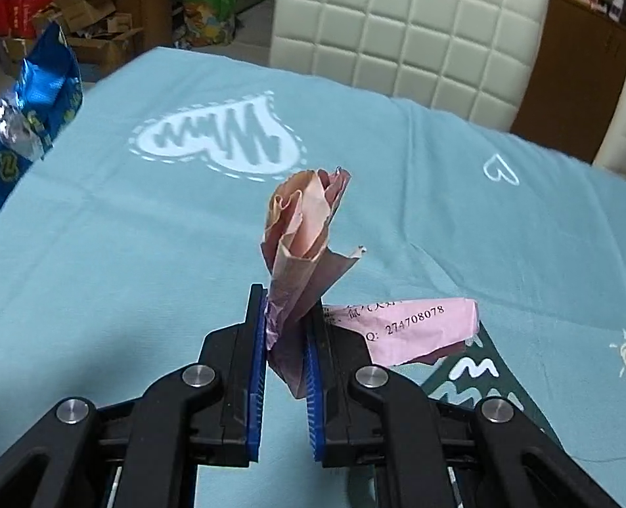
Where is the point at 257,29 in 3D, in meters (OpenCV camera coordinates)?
(-0.391, -1.620, 2.598)

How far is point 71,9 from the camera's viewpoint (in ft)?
5.168

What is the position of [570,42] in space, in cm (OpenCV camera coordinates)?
(116.2, -87.5, 133.4)

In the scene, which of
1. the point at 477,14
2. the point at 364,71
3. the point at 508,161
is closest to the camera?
the point at 508,161

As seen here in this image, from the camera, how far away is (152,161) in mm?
334

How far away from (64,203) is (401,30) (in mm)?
486

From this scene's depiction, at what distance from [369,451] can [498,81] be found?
0.579m

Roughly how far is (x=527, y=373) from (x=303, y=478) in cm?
16.4

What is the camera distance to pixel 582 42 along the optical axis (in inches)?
51.64

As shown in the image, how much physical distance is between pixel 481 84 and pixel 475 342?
0.420 meters

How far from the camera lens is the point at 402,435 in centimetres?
6.3

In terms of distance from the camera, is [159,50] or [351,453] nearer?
[351,453]

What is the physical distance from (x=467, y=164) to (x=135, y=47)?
2207 millimetres

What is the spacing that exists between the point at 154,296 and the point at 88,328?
49mm

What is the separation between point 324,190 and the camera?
0.290 feet

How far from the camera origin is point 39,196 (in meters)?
0.286

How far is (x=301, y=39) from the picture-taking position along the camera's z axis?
0.541 metres

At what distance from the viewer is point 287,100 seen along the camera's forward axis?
432 mm

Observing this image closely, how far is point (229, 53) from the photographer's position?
7.421ft

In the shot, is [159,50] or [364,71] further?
[364,71]

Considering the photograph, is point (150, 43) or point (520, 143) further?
point (150, 43)

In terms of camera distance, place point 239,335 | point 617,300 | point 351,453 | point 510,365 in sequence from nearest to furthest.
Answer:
1. point 351,453
2. point 239,335
3. point 510,365
4. point 617,300

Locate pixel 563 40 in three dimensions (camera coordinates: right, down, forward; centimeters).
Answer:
(112.6, -88.3, 134.1)
